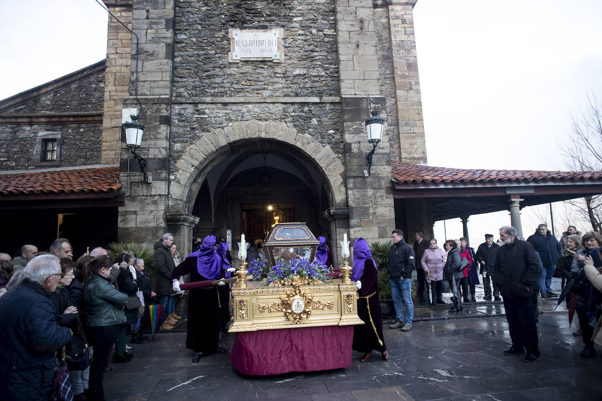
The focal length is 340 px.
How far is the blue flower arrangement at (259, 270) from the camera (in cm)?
466.4
